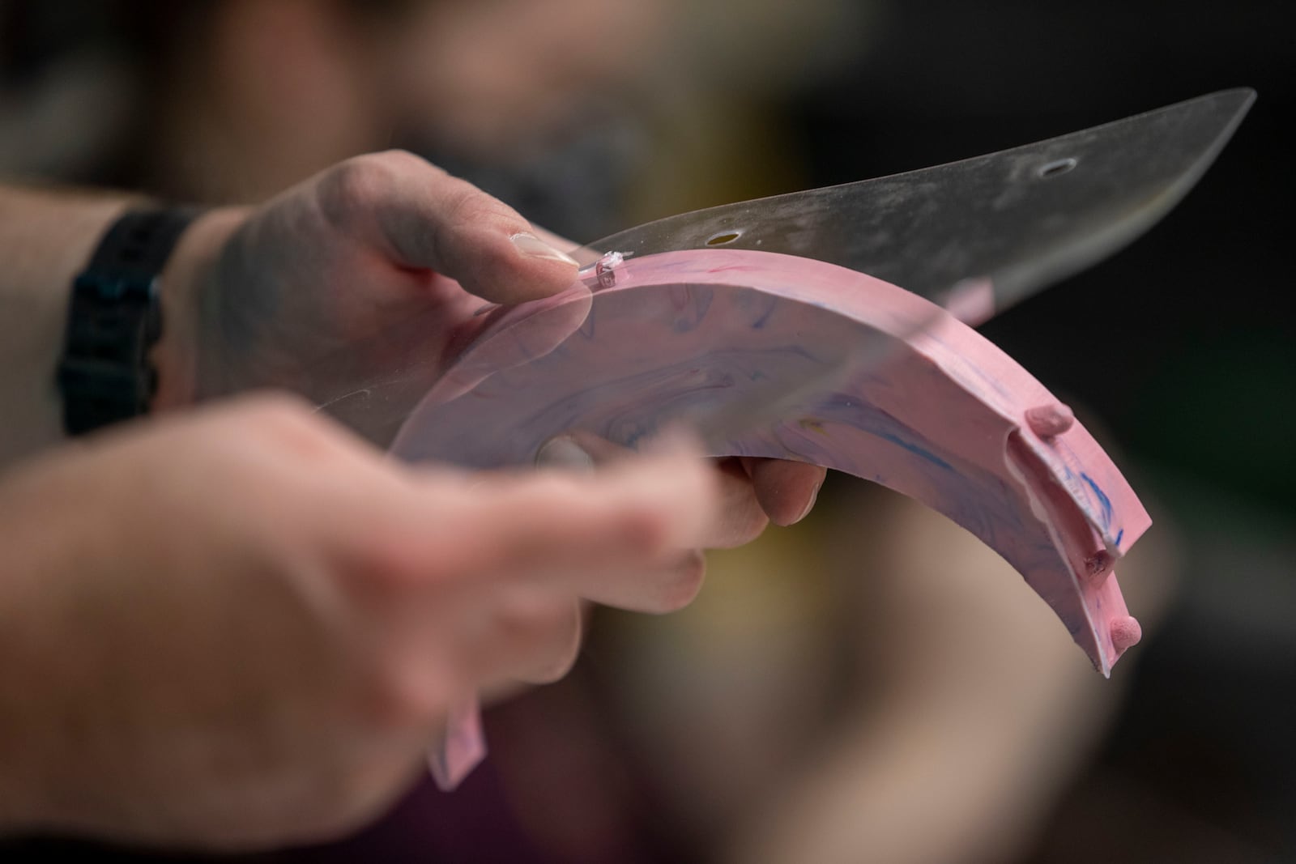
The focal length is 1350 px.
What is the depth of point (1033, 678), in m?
0.553
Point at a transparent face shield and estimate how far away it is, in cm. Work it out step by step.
Location: (846, 350)
Edge pixels: (340, 408), (1215, 155)
Size in the image = √((1215 − 340)² + (408 − 155)²) = 911 px
Actual size ≈ 20.5 cm
Distance from the camera = focal length × actual size / size in the image = 1350 × 20.5 / 911 = 30.4 cm
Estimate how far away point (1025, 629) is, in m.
0.560
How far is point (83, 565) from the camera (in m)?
0.210
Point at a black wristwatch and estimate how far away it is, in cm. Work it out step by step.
Location: (118, 321)
Edge pixels: (82, 433), (149, 210)
Size in the image = √((149 − 82)² + (433 − 210)²) = 233 px
Actual size ≈ 7.0 cm
Distance from the camera = focal length × actual size / size in the image = 1350 × 7.0 / 233 = 40.6 cm
